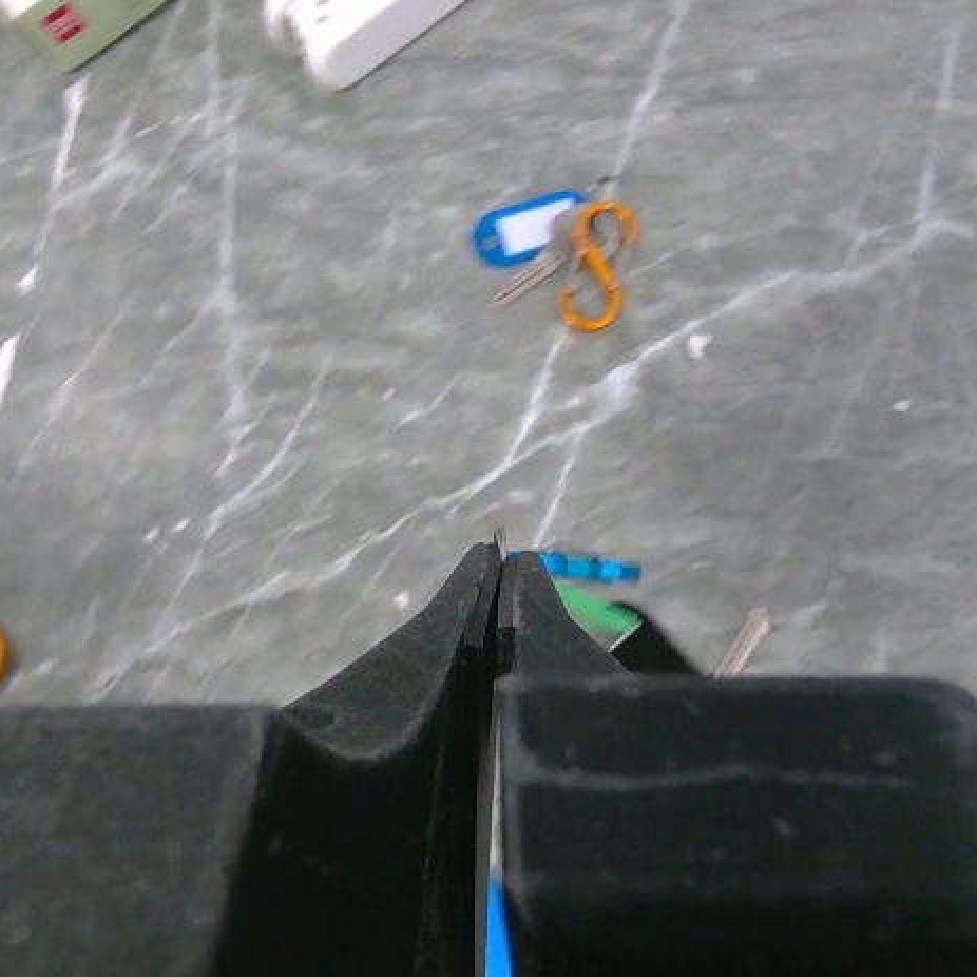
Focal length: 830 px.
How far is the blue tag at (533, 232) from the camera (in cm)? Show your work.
Actual size ≈ 2.1 cm
Opposite edges: (524, 201), (539, 251)
Size in pixels = √((539 − 524)² + (251 − 201)²) = 52 px
Distance from the camera = focal length × actual size ÷ size in pixels = 830 × 2.1 ÷ 52 = 33.5 cm
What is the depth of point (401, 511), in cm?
29.4
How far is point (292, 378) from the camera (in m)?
0.307
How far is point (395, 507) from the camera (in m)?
0.294
